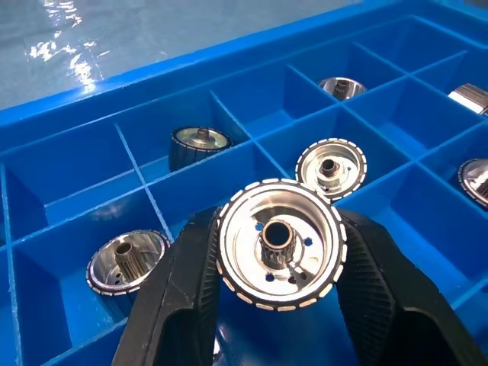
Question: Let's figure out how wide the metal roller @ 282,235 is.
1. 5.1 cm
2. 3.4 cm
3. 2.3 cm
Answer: 2. 3.4 cm

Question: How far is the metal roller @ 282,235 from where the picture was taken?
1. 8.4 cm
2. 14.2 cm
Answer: 1. 8.4 cm

